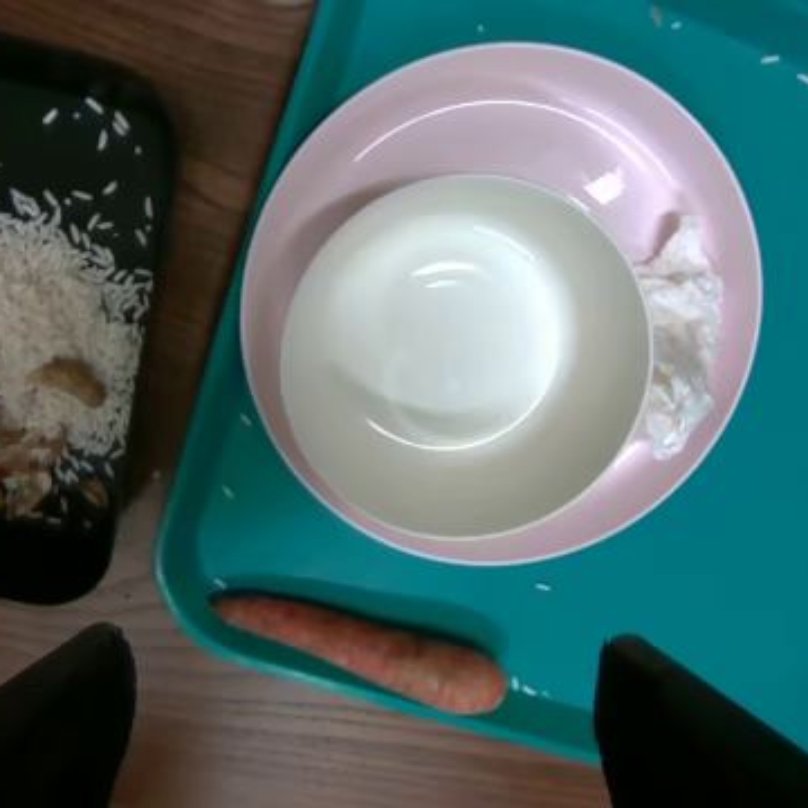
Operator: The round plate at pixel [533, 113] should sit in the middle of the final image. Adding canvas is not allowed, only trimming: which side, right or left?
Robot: left
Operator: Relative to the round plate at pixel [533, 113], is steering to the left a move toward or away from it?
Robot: away from
